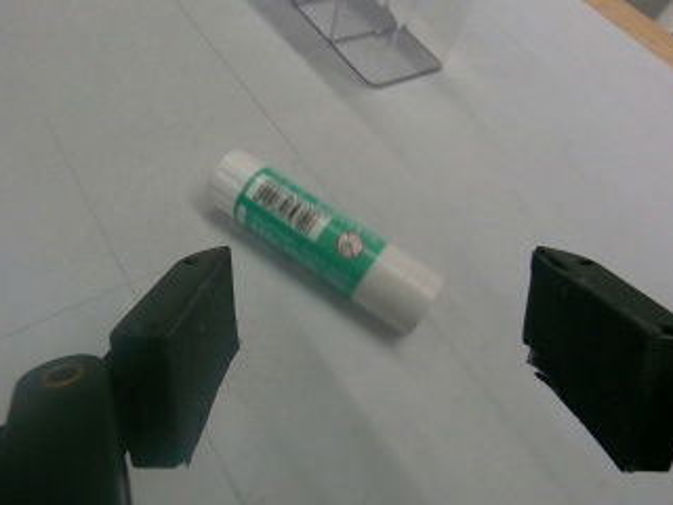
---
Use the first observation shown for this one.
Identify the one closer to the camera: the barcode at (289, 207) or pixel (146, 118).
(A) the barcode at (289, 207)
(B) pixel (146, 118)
A
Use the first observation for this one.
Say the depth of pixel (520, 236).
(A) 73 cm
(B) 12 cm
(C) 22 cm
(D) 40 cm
C
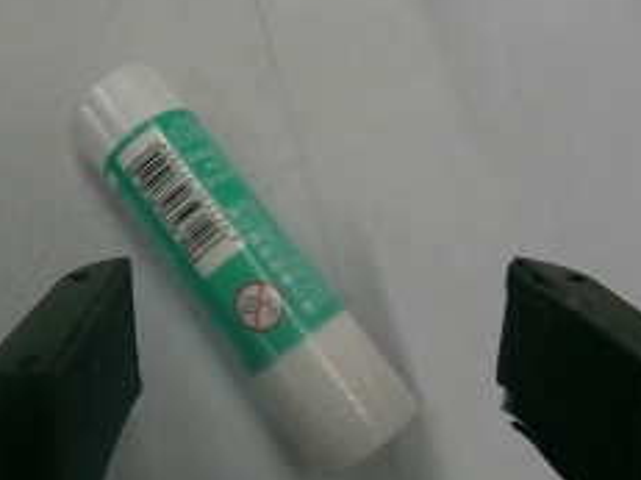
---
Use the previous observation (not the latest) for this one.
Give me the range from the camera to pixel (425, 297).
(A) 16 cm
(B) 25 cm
A
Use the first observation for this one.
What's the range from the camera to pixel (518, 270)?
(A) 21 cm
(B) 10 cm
A
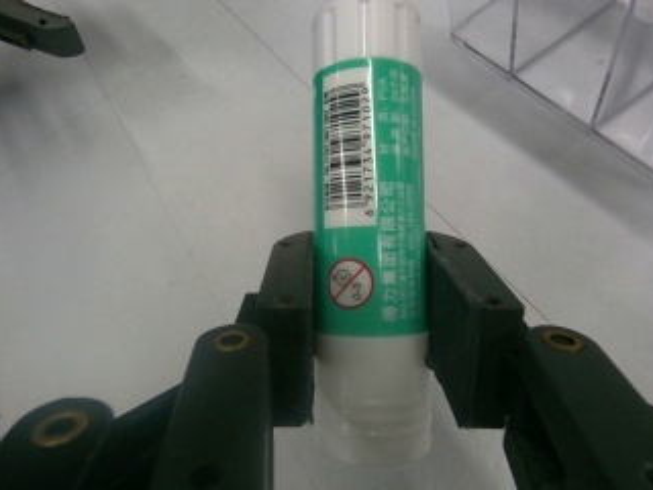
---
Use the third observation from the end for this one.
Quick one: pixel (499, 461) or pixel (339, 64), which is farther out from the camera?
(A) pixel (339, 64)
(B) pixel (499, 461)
A
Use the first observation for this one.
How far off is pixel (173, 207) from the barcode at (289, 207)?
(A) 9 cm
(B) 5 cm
B
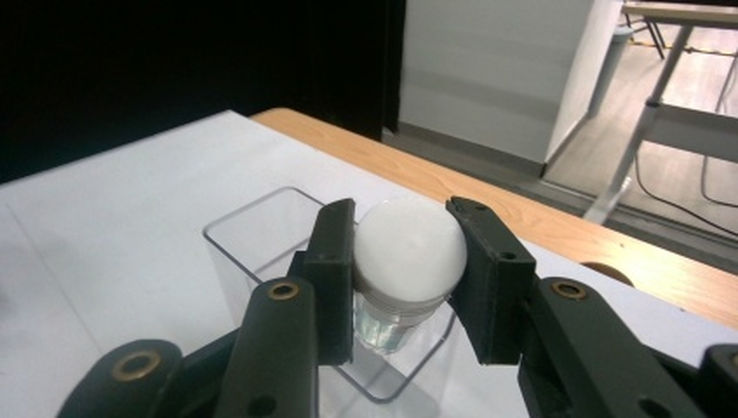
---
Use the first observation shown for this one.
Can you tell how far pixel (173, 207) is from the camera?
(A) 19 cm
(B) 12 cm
A
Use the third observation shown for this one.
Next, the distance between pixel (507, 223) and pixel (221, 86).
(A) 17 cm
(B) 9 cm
A
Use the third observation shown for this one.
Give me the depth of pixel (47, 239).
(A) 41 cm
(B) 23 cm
B
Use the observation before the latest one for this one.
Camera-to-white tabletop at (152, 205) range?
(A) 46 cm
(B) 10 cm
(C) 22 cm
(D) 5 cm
C
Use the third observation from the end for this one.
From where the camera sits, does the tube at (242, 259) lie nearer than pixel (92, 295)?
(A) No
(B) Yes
A
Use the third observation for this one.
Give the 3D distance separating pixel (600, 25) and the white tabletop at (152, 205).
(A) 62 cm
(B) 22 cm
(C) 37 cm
B
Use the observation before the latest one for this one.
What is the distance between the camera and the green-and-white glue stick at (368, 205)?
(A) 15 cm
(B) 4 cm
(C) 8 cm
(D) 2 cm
C
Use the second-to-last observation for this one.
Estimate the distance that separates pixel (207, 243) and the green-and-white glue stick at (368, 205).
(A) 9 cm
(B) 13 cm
B
